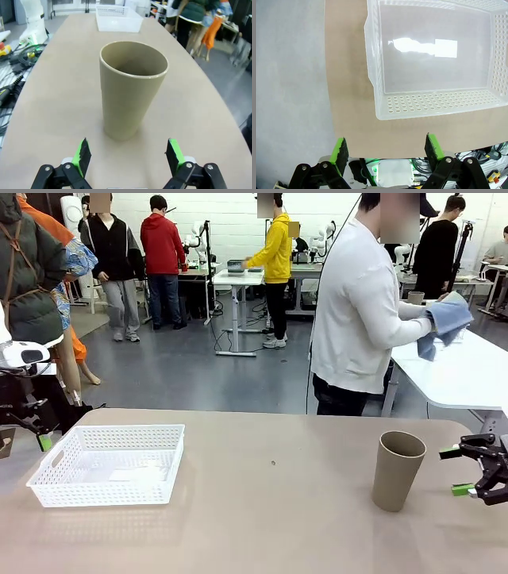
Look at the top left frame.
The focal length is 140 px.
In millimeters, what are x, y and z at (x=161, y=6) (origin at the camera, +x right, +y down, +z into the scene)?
(688, -1850, 2360)

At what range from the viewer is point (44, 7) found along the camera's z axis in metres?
2.694

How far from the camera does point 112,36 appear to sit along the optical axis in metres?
0.568

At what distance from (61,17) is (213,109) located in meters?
4.084

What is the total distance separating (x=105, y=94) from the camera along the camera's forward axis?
7.17 inches

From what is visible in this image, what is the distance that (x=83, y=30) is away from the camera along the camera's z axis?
0.587 m

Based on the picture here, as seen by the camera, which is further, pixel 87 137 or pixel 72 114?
pixel 72 114

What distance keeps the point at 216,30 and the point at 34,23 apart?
272.4cm

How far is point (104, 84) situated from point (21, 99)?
0.256m

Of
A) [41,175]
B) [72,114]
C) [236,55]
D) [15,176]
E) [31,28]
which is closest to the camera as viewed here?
[41,175]

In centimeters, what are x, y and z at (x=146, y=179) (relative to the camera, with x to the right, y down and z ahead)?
(3.3, 13.6, 21.4)

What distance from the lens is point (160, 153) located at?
0.824 feet

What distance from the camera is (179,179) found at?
3.03 inches

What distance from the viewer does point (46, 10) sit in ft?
9.084

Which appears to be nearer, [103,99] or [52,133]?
[103,99]

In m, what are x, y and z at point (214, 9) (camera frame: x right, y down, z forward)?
(1.227, -1.250, 1.422)

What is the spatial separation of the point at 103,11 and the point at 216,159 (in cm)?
88.8

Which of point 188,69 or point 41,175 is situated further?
point 188,69

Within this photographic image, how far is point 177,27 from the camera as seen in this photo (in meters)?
1.744

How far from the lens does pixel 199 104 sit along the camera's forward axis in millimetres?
361

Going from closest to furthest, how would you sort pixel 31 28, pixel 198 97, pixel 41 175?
pixel 41 175 < pixel 198 97 < pixel 31 28

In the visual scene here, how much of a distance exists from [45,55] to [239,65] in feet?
14.046

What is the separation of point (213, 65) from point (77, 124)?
117.38 inches
